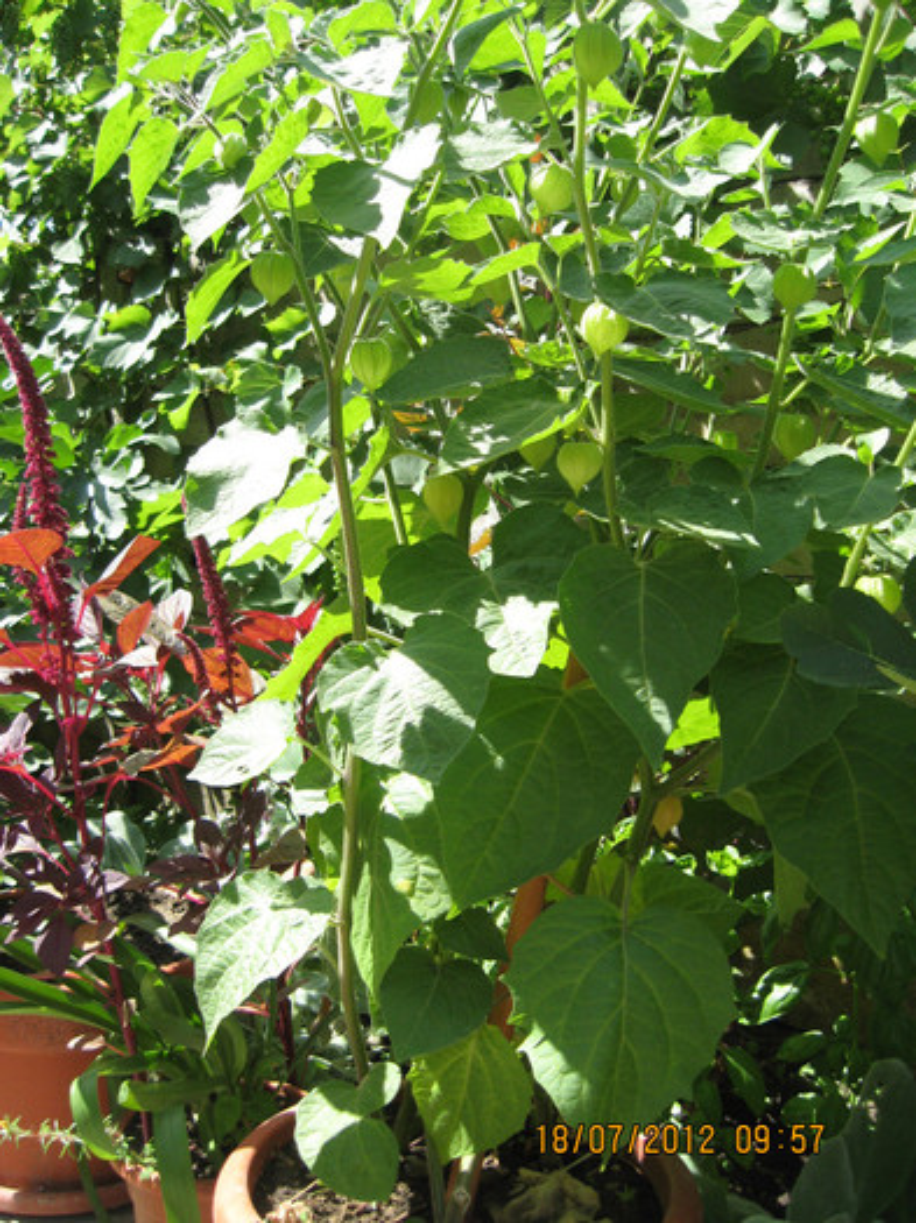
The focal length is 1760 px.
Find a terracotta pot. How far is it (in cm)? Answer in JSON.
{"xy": [154, 1196], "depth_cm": 144.0}
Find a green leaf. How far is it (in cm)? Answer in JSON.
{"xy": [527, 786], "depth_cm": 112.0}
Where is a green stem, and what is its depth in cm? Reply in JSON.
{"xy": [348, 912], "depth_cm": 119.3}
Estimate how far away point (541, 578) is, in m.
1.141
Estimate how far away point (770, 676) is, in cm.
112.4
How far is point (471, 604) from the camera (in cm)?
113.0
